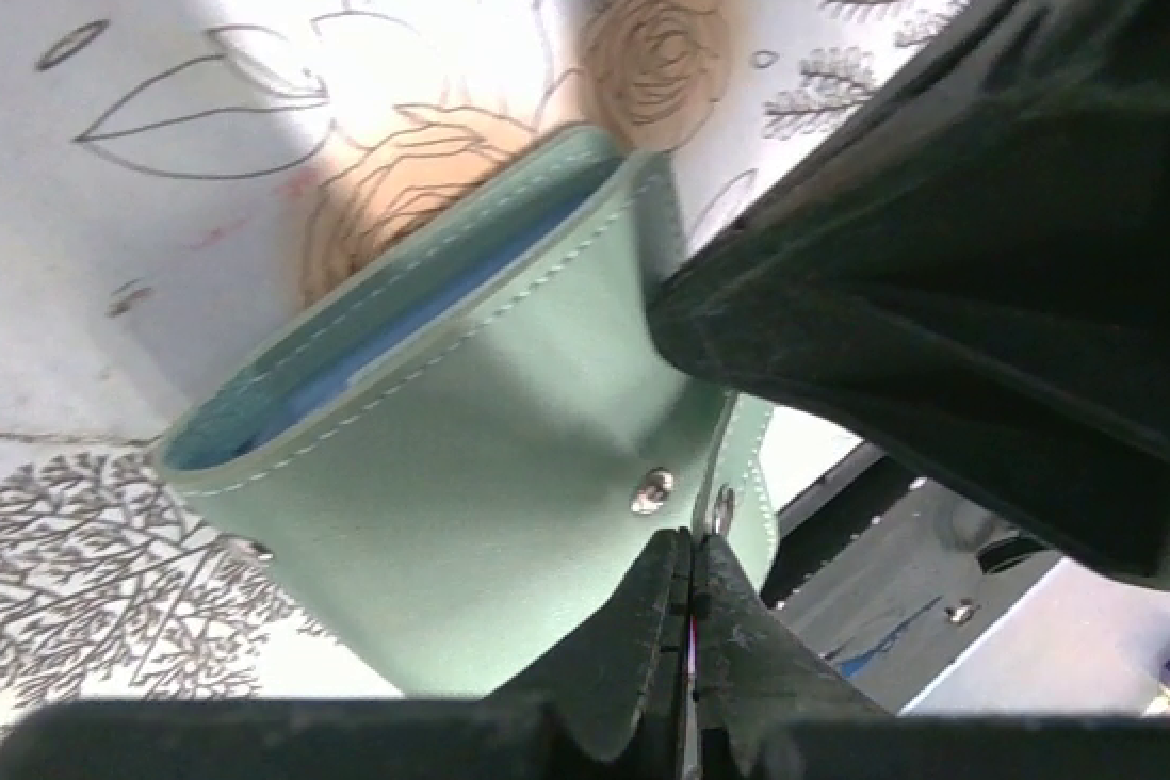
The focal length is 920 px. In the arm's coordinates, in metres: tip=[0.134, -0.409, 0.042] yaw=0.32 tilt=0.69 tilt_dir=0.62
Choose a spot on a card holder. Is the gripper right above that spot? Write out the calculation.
Card holder: at (448, 450)
Going straight down, the gripper lands at: (650, 513)
Gap right in the picture ≈ -0.030 m
Gap up in the picture ≈ 0.029 m
Picture right, in the arm's axes = (cos(yaw), sin(yaw)) = (cos(0.32), sin(0.32)) = (0.949, 0.315)
Picture up, in the arm's axes = (-sin(yaw), cos(yaw)) = (-0.315, 0.949)
Move = gap right * picture right + gap up * picture up = -0.030 * (0.949, 0.315) + 0.029 * (-0.315, 0.949) = (-0.038, 0.018) m
Target = tip + move = (0.134, -0.409) + (-0.038, 0.018) = (0.096, -0.391) m
Distance to move = sqrt((-0.038)^2 + 0.018^2) = 0.042 m
Lined up (within 0.02 m)? 0.042 >= 0.02, so no
